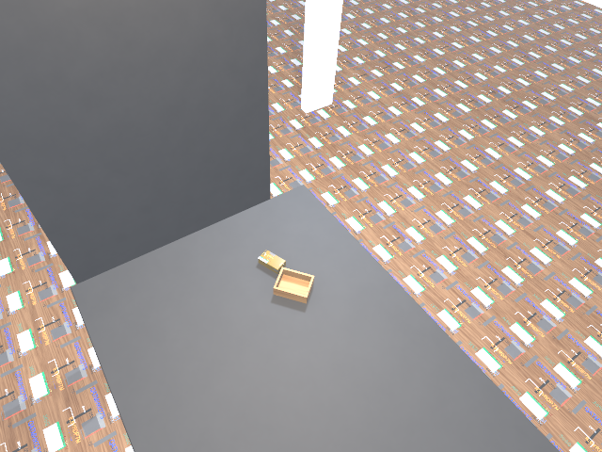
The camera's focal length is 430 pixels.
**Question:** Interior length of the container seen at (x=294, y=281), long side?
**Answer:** 7.3 cm

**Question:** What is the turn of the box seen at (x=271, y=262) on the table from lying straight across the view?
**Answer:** 34 deg

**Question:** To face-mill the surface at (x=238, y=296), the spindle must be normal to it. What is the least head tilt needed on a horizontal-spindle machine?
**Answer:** 90 deg

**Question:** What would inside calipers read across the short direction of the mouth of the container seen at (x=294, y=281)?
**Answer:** 5.5 cm

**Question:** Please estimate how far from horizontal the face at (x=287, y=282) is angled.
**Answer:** 1 deg

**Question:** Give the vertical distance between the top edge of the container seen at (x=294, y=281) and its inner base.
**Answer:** 2.2 cm

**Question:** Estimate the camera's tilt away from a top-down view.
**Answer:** 41 deg

